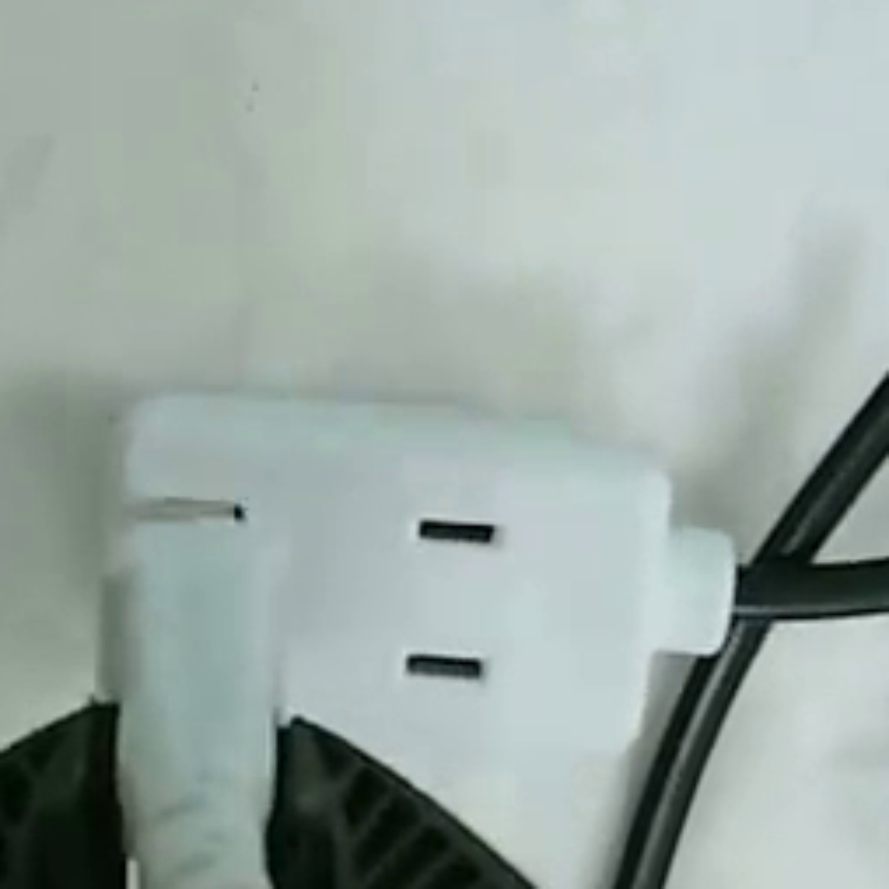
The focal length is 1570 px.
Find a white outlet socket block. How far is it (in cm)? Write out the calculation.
Pixel: (488, 579)
Edges: (194, 392), (642, 710)
Size in pixels = sqrt((642 - 194)^2 + (710 - 392)^2) = 549 px
Real size ≈ 5.2 cm
Depth = focal length * real size / size in pixels = 1570 * 5.2 / 549 = 14.9 cm
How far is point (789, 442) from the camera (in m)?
0.148
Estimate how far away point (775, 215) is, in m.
0.144
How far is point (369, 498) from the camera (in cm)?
14.6
